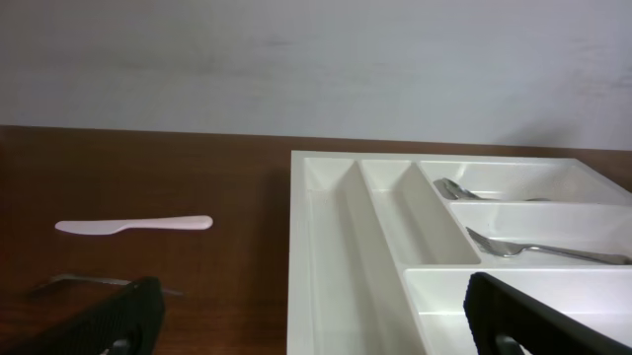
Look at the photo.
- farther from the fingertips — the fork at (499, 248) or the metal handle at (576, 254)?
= metal handle
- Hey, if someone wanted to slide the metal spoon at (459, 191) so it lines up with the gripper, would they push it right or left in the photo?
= left
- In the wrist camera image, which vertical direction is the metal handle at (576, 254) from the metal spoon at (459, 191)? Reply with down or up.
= down
